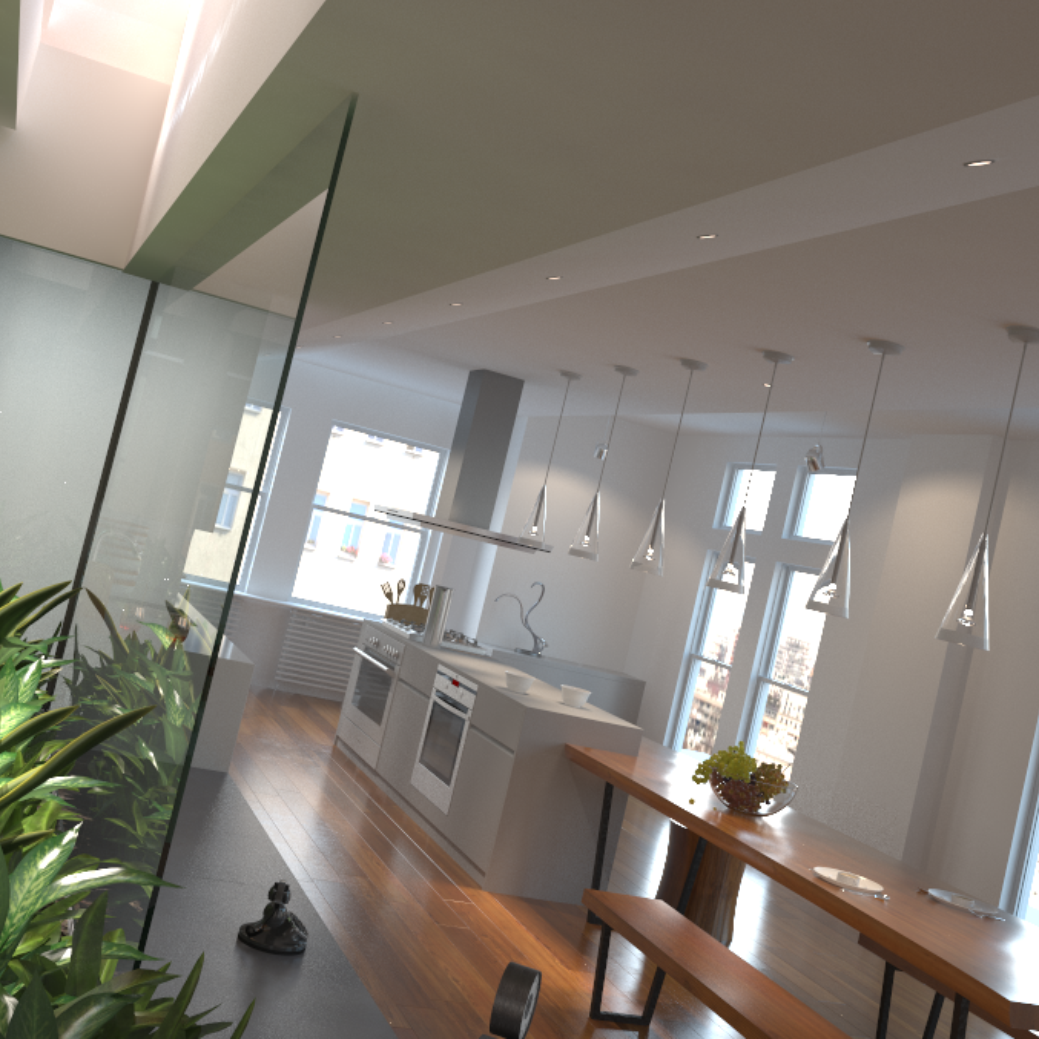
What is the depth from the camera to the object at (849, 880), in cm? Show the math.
Edges: (813, 873), (884, 889)
True span across the line of sight ≈ 23.3 cm
Span in the image = √((884 - 813)² + (889 - 873)²) = 73 px
Focal length ≈ 1360 px
Distance from the camera = focal length × true span / span in the image = 1360 × 23.3 / 73 = 434.1 cm
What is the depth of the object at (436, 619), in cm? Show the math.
Edges: (443, 585), (431, 646)
True span across the line of sight ≈ 36.6 cm
Span in the image = √((443 - 431)² + (646 - 585)²) = 62 px
Distance from the camera = focal length × true span / span in the image = 1360 × 36.6 / 62 = 802.8 cm
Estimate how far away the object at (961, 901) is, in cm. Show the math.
Edges: (928, 888), (1002, 918)
True span across the line of sight ≈ 26.3 cm
Span in the image = √((1002 - 928)² + (918 - 888)²) = 80 px
Distance from the camera = focal length × true span / span in the image = 1360 × 26.3 / 80 = 447.1 cm
